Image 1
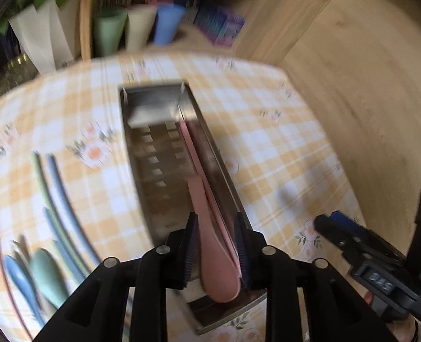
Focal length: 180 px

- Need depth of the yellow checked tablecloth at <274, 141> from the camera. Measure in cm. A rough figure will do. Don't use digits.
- Thirty centimetres
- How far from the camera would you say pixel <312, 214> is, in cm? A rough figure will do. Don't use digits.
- Twenty-six centimetres
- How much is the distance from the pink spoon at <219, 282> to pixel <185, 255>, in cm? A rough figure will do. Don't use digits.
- Eleven centimetres
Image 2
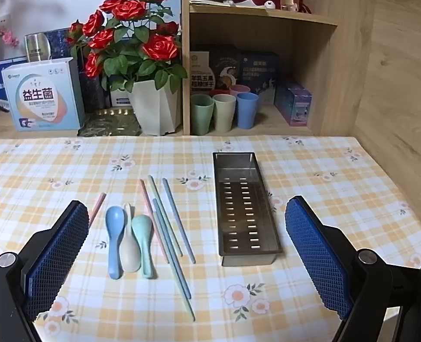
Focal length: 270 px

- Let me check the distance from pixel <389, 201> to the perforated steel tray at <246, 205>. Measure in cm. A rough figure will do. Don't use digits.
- Thirty-five centimetres
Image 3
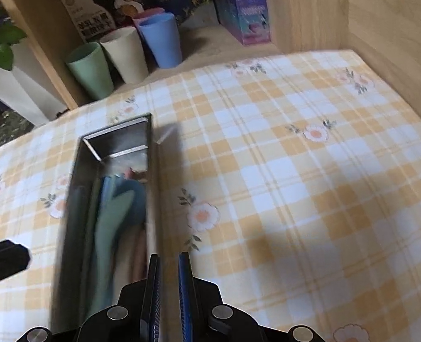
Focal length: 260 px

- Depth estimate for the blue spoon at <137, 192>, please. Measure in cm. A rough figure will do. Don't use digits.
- Twenty-three centimetres
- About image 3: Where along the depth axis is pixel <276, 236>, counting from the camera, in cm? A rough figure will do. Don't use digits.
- Twenty-one centimetres
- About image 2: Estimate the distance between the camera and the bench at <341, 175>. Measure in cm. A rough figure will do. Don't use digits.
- Sixty-two centimetres
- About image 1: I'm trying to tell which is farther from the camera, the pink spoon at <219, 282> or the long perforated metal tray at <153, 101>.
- The long perforated metal tray
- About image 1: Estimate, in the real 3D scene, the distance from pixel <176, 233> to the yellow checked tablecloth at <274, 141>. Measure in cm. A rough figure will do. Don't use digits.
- Twenty-six centimetres
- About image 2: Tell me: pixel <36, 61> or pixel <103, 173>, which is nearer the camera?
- Pixel <103, 173>
